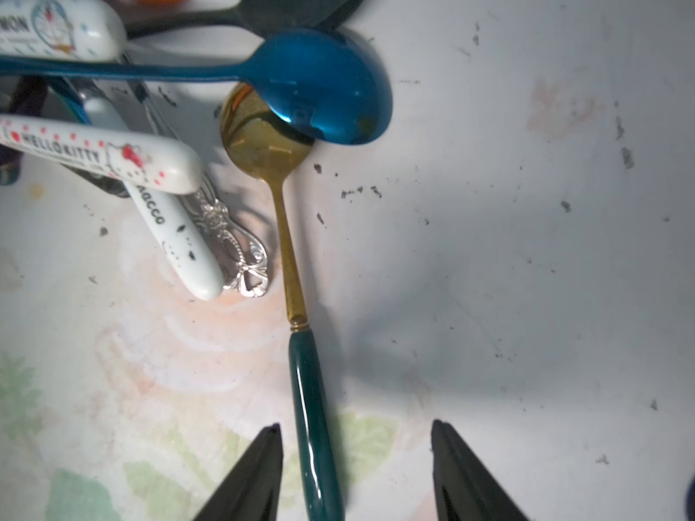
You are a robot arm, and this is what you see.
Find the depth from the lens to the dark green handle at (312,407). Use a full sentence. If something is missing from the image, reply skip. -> The camera is 12.0 centimetres from the dark green handle at (312,407).
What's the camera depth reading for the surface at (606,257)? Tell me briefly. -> 12.9 centimetres from the camera.
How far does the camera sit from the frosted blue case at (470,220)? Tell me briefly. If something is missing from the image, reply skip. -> skip
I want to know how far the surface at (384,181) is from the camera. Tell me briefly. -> Roughly 12.7 centimetres from the viewpoint.
